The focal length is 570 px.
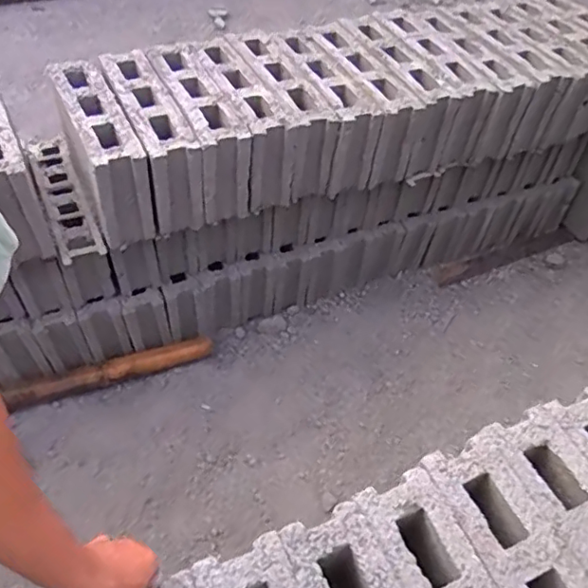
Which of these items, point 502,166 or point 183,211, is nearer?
point 183,211

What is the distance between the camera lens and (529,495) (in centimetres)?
66.6

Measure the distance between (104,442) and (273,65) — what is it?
37.11 inches

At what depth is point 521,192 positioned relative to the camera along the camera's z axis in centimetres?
163.5

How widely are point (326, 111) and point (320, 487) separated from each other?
82.2 centimetres

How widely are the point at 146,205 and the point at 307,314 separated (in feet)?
2.147

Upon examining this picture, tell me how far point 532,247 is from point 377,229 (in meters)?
0.596

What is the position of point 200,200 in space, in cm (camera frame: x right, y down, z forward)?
(-18.8, -18.8, 115.1)

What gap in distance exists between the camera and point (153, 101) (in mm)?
1162

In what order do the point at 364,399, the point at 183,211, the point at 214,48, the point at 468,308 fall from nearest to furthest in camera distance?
the point at 183,211 < the point at 214,48 < the point at 364,399 < the point at 468,308

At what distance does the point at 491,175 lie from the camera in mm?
1541

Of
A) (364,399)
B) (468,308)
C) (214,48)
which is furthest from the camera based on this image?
(468,308)

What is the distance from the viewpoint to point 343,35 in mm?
1369

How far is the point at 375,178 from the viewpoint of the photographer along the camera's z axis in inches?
53.15

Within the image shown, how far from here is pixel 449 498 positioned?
660mm

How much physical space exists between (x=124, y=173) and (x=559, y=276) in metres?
1.355

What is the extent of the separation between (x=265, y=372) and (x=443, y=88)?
0.814 m

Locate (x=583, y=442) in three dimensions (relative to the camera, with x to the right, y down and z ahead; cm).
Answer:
(36.7, 18.8, 72.5)

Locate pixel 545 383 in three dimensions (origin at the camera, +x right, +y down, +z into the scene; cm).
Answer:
(65.6, 23.3, 148.9)

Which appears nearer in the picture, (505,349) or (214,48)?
(214,48)

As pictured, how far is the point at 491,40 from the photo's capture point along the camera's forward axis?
1388 millimetres

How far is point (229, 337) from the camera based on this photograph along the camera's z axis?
1.546 meters
